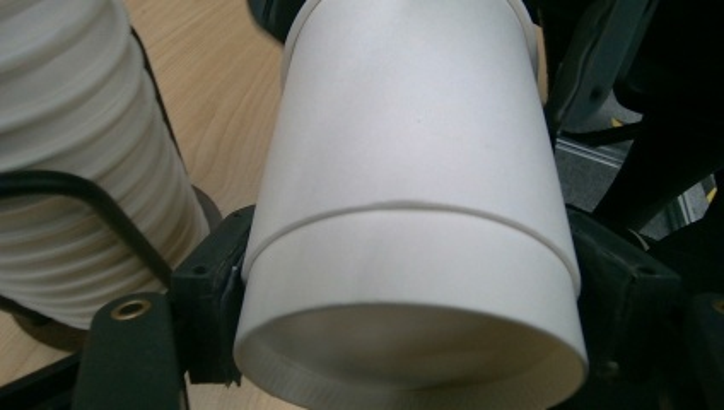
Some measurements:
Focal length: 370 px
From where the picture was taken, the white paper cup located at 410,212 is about 5.2 cm away.
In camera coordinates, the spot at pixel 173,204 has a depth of 15.9 cm.
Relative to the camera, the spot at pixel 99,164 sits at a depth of 11.1 cm.
